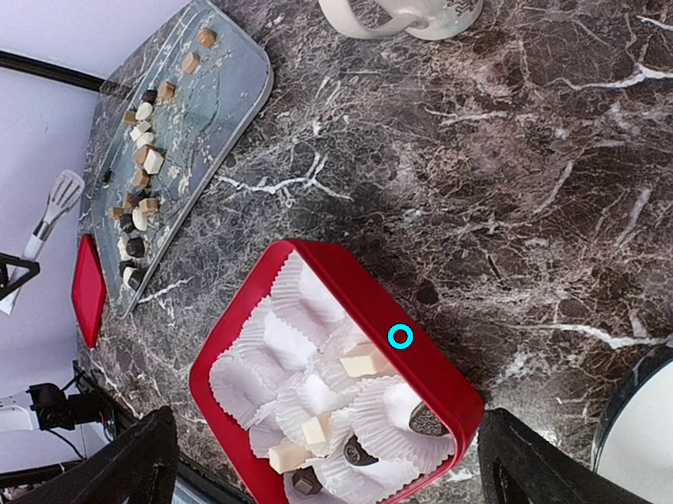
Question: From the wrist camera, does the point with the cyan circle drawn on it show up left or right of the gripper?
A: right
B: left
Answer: A: right

